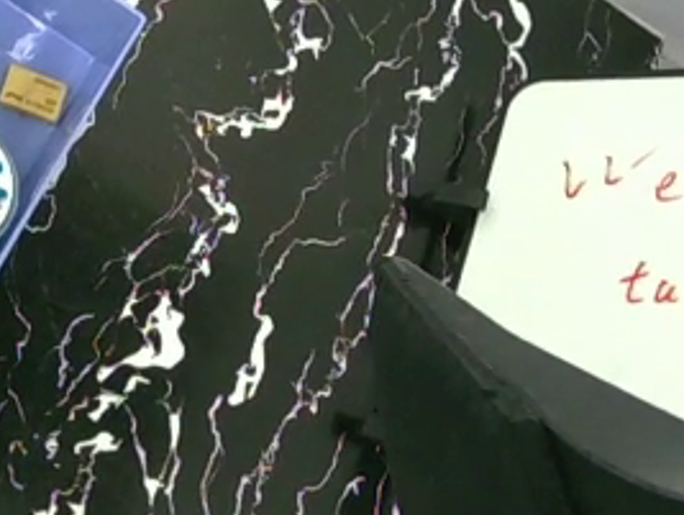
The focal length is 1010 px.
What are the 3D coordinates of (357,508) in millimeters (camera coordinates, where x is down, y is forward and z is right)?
(136, 575, 6)

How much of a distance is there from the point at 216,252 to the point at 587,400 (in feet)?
1.539

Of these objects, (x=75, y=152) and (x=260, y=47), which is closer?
(x=75, y=152)

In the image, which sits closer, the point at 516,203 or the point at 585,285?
the point at 585,285

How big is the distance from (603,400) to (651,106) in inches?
20.74

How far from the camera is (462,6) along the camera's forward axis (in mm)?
665

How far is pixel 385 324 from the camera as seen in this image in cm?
13.8

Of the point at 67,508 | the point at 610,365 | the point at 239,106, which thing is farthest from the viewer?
the point at 239,106

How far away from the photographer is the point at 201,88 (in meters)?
0.566

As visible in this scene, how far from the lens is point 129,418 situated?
0.519 m

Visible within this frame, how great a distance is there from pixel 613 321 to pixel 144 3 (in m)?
0.305

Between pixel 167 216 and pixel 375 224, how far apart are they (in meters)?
0.130

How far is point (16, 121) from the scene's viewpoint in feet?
1.651

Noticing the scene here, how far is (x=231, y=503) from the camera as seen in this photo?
0.540m

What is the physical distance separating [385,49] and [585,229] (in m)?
0.163

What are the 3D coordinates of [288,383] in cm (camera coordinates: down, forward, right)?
(6.8, 56.6, -3.1)

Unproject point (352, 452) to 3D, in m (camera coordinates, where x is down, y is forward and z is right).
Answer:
(0.107, 0.579, 0.004)

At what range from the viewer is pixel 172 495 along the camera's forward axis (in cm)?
52.5

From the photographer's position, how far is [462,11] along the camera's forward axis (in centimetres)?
66.5

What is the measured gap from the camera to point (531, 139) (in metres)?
0.622

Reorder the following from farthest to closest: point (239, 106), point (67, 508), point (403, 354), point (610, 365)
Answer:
point (239, 106) > point (610, 365) > point (67, 508) > point (403, 354)

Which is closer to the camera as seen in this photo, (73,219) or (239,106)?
(73,219)

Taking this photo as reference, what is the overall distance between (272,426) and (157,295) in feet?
0.312
